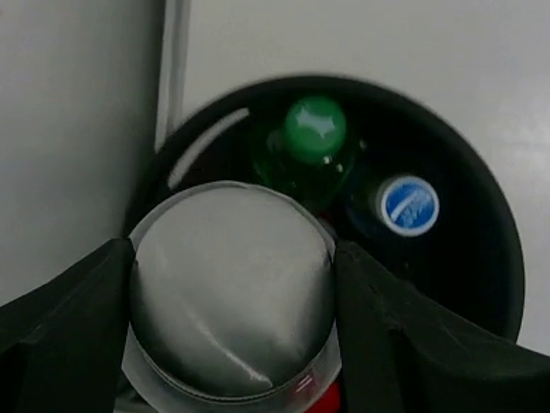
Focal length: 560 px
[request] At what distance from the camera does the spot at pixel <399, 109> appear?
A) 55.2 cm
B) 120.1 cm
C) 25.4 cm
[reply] C
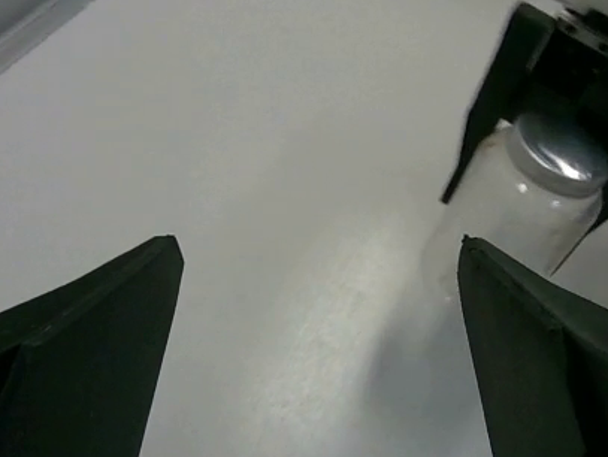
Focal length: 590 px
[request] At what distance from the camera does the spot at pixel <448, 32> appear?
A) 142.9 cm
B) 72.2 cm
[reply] B
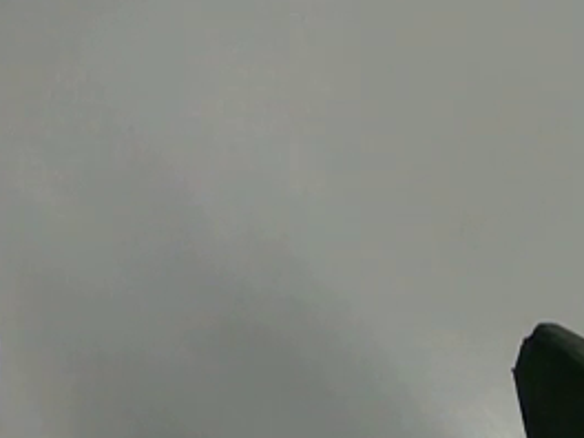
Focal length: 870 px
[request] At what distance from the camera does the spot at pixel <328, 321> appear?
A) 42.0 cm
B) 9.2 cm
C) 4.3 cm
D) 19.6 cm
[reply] A
